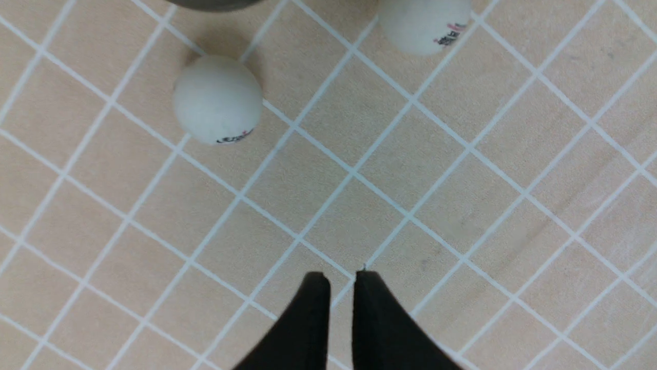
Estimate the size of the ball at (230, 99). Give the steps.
Actual span ≈ 3.8 cm
Edges: (173, 99), (262, 99)
Span in pixels = 262 − 173 = 89 px
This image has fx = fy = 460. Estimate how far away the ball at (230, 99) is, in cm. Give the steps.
Distance from the camera = focal length × actual span / span in pixels = 460 × 3.8 / 89 = 19.6 cm
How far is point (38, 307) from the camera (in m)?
0.263
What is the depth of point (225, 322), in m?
0.267
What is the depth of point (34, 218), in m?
0.249
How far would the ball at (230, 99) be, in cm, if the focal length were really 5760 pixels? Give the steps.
Distance from the camera = focal length × actual span / span in pixels = 5760 × 3.8 / 89 = 245.9 cm
